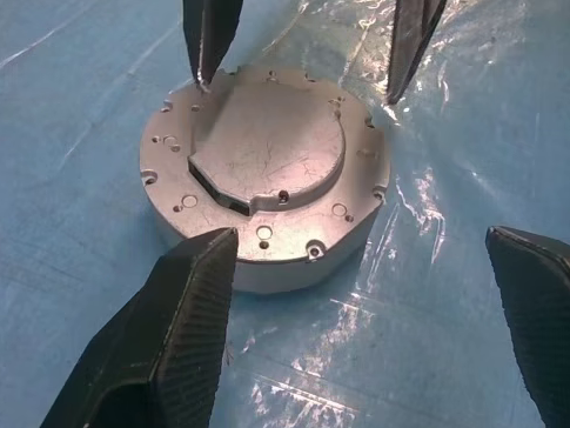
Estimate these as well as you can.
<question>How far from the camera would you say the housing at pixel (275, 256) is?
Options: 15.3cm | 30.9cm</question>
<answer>15.3cm</answer>
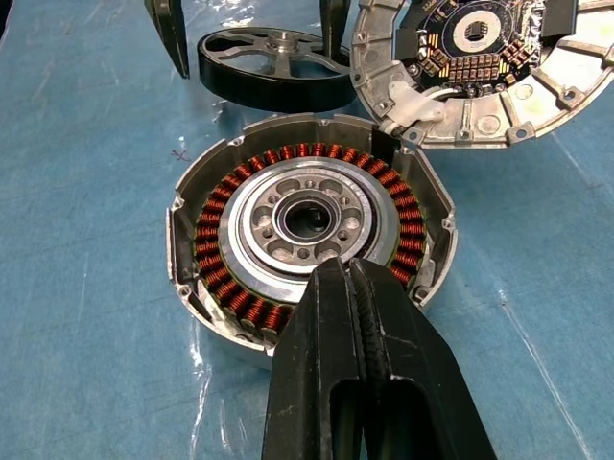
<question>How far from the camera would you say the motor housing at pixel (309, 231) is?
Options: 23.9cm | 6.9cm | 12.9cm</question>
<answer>12.9cm</answer>
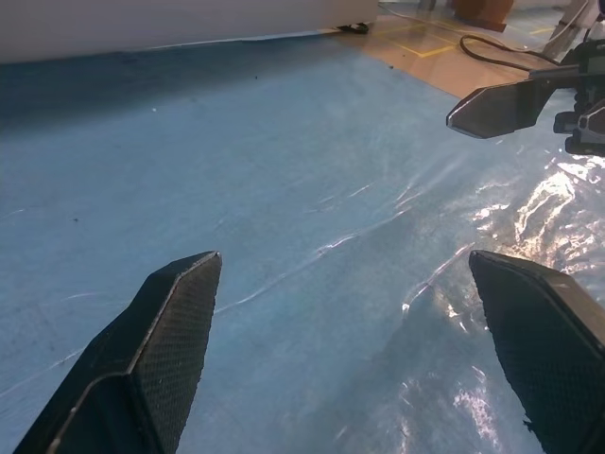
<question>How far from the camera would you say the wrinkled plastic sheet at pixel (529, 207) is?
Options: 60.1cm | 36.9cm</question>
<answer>36.9cm</answer>
